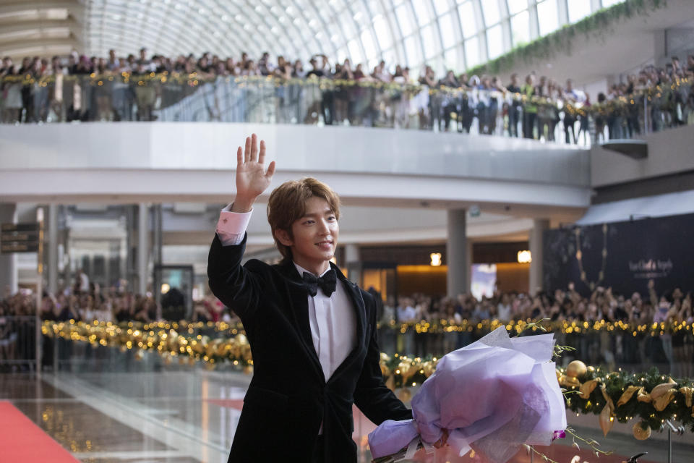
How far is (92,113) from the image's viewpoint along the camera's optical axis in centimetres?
1742

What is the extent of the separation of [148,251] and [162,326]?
2293 cm

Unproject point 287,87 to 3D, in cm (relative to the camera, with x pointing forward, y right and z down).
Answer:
(1753, -116, -281)

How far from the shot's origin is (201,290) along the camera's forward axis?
173 ft

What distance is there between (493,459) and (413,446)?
229 millimetres

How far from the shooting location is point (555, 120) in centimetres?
1952

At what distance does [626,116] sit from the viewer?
18.5 m

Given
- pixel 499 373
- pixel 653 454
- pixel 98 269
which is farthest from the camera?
pixel 98 269

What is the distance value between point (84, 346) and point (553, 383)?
1357 cm

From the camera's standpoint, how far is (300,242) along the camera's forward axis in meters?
2.69

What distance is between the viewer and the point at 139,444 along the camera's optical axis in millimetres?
8398

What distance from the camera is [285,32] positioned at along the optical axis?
143 feet

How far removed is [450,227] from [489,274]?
1197 centimetres

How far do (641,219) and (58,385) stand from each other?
10.6m

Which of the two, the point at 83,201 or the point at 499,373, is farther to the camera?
the point at 83,201

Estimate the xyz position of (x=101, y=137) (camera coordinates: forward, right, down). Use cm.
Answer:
(1731, -472, -181)

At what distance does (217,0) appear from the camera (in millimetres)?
45656

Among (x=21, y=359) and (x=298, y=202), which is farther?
(x=21, y=359)

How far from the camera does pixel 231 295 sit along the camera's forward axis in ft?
8.26

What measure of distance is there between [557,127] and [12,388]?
1222cm

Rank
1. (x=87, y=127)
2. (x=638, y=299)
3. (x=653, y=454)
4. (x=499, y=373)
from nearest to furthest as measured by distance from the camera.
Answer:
(x=499, y=373), (x=653, y=454), (x=638, y=299), (x=87, y=127)

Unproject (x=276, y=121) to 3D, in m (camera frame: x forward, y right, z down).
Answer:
(17.66, -1.38, -2.15)
